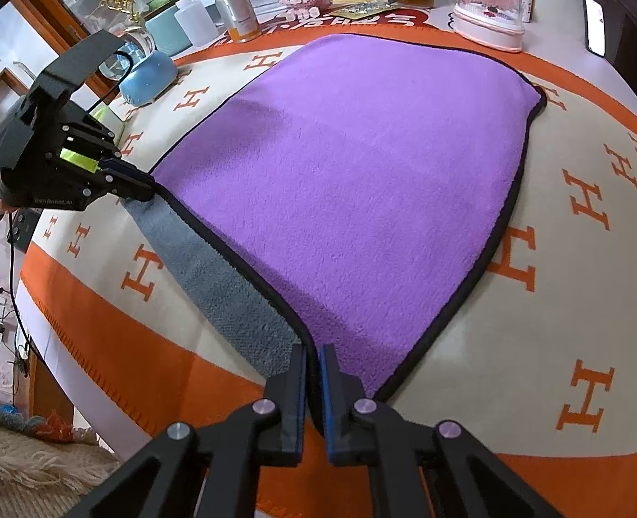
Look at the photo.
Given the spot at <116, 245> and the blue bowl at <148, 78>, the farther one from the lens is the blue bowl at <148, 78>.
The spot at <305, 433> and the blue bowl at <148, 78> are 19.2 in apart.
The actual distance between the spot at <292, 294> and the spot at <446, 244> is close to 3.7 in.
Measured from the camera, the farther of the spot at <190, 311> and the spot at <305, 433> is the spot at <190, 311>.
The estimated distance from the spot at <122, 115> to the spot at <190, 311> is 18.0 in.
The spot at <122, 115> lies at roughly 14.4 in from the camera.
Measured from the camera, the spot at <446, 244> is 5.8 in away.
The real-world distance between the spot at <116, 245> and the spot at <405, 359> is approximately 10.7 in.
